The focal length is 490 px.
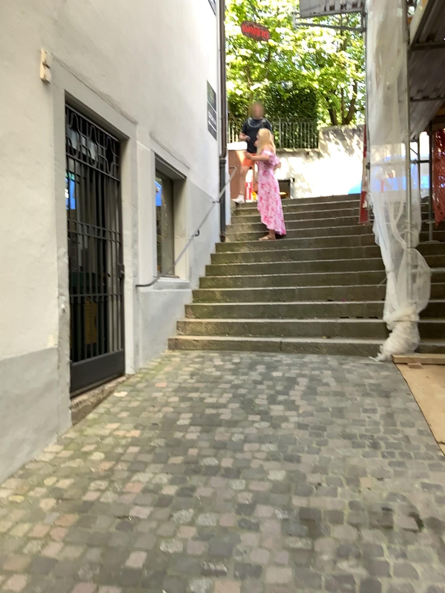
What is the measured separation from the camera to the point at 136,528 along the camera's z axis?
2213 mm

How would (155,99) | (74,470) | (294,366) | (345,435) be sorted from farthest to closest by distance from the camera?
(155,99) > (294,366) > (345,435) > (74,470)

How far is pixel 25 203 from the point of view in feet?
9.47

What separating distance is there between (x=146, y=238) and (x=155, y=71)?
1.69 meters

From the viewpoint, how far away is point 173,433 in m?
3.18

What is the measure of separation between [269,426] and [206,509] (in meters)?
0.96

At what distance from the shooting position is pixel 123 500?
2451 millimetres

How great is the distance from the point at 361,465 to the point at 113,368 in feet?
7.60

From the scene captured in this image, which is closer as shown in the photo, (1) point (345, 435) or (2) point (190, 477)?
(2) point (190, 477)

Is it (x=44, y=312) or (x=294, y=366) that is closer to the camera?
(x=44, y=312)

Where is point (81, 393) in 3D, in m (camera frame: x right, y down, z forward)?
(-1.06, 0.74, 3.68)

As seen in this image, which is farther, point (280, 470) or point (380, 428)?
point (380, 428)

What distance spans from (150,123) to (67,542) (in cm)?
386

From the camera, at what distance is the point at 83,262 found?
12.7ft

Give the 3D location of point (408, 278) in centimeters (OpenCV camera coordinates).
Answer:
(165, -15, 443)

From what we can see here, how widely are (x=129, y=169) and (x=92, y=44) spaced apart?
41.5 inches

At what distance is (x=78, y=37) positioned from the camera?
11.6 ft

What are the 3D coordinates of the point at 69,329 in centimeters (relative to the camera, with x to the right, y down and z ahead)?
(-111, 25, 355)

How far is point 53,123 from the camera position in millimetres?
3162

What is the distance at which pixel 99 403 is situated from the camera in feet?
12.5

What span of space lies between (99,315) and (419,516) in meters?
2.74

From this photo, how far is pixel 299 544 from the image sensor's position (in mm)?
2049

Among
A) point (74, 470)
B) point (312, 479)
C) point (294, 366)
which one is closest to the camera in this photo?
point (312, 479)
